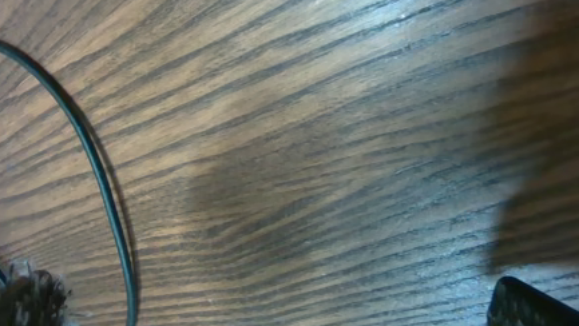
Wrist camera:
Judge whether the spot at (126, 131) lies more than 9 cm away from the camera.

Yes.

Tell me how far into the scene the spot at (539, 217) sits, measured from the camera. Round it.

10 cm.

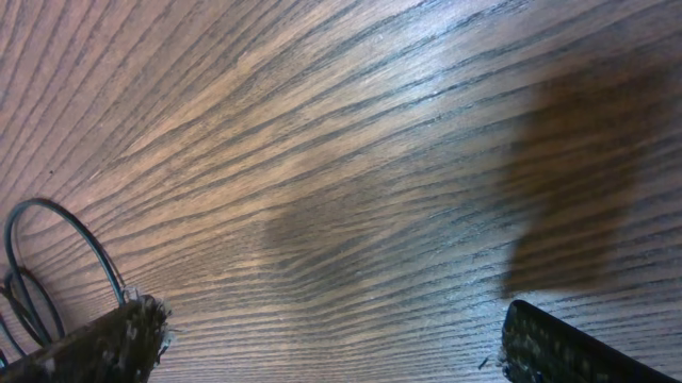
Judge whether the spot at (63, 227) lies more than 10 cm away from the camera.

Yes.

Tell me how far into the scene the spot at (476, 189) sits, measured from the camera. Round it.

10 cm.

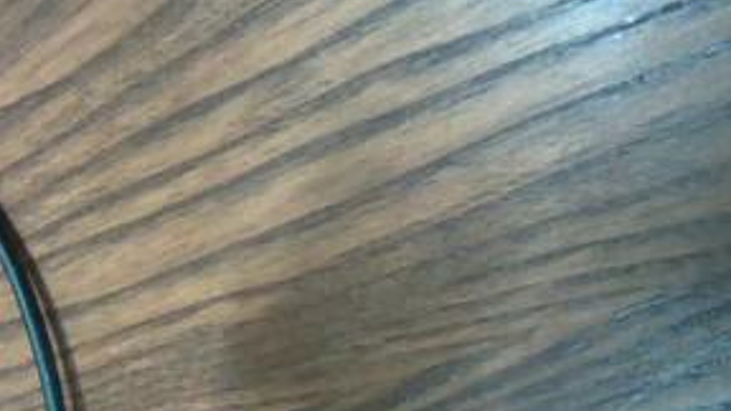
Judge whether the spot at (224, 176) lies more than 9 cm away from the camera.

Yes.

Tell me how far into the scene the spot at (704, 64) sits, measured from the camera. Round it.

9 cm.

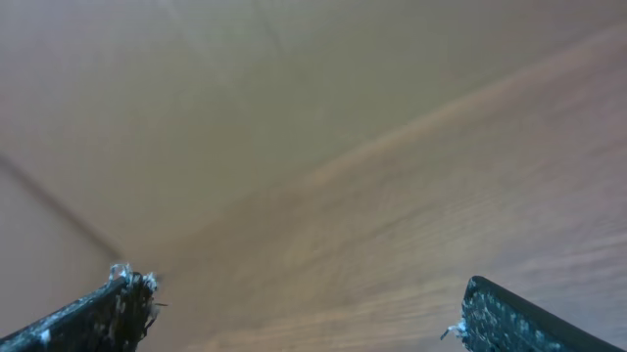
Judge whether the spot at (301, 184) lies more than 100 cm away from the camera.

No.

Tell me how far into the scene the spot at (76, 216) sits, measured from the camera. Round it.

96 cm.

